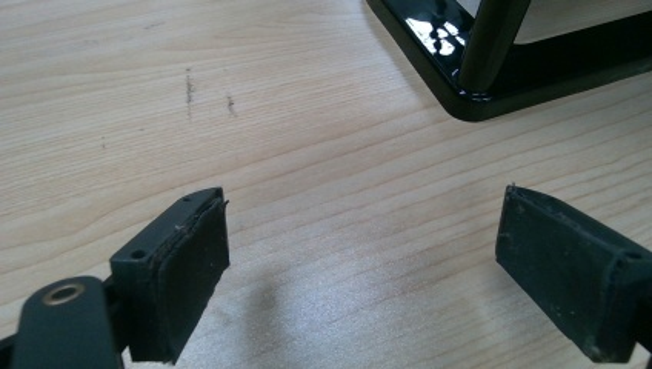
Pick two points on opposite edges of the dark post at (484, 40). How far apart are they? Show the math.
Real size ≈ 1.6 cm
Endpoints: (469, 34), (507, 50)
Apparent size = √((507 - 469)² + (50 - 34)²) = 41 px
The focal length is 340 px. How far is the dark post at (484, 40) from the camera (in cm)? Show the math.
Distance from the camera = focal length × real size / apparent size = 340 × 1.6 / 41 = 13.3 cm
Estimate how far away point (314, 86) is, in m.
0.173
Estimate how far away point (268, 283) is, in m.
0.119
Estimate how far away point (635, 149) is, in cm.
14.0
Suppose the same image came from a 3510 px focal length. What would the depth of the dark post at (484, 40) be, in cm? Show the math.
Distance from the camera = focal length × real size / apparent size = 3510 × 1.6 / 41 = 137.0 cm
